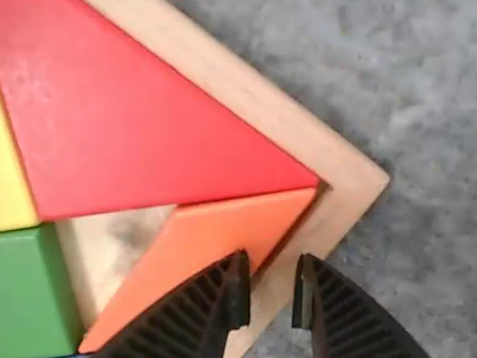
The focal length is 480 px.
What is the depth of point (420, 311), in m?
0.135
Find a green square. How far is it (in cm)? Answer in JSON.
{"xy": [3, 298], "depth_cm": 12.2}
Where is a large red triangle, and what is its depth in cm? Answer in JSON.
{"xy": [116, 132], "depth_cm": 11.2}
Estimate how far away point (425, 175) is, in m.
0.124
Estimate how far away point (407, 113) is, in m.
0.119
